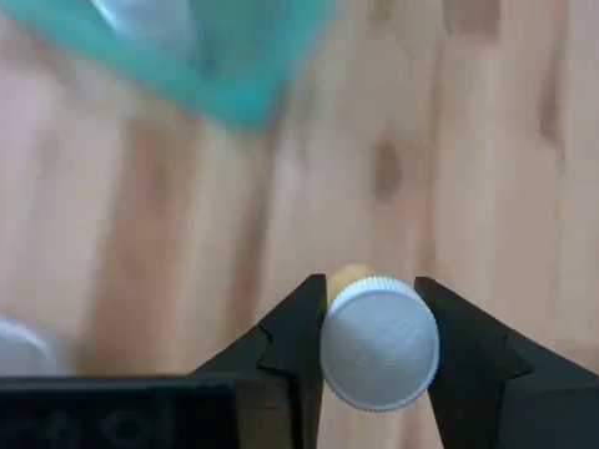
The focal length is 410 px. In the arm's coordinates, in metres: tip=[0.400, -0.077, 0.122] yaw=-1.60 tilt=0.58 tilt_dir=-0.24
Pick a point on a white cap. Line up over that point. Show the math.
White cap: at (381, 316)
Going straight down, the gripper lands at: (376, 298)
Offset right in the image ≈ -0.005 m
Offset up in the image ≈ -0.005 m
Image right, in the arm's axes = (cos(yaw), sin(yaw)) = (cos(-1.60), sin(-1.60)) = (-0.029, -1.000)
Image up, in the arm's axes = (-sin(yaw), cos(yaw)) = (1.000, -0.029)
Move = offset right * image right + offset up * image up = -0.005 * (-0.029, -1.000) + (-0.005) * (1.000, -0.029) = (-0.005, 0.005) m
Goal = tip + move = (0.400, -0.077) + (-0.005, 0.005) = (0.395, -0.072) m
Distance to move = sqrt((-0.005)^2 + 0.005^2) = 0.007 m
Already lined up (within 0.02 m)? 0.007 < 0.02, so yes
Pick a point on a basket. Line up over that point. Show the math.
Basket: at (236, 86)
Going straight down, the gripper lands at: (376, 298)
Offset right in the image ≈ -0.060 m
Offset up in the image ≈ 0.142 m
Image right, in the arm's axes = (cos(yaw), sin(yaw)) = (cos(-1.60), sin(-1.60)) = (-0.029, -1.000)
Image up, in the arm's axes = (-sin(yaw), cos(yaw)) = (1.000, -0.029)
Move = offset right * image right + offset up * image up = -0.060 * (-0.029, -1.000) + 0.142 * (1.000, -0.029) = (0.144, 0.056) m
Goal = tip + move = (0.400, -0.077) + (0.144, 0.056) = (0.544, -0.021) m
Distance to move = sqrt(0.144^2 + 0.056^2) = 0.155 m
Already lined up (within 0.02 m)? 0.155 >= 0.02, so no
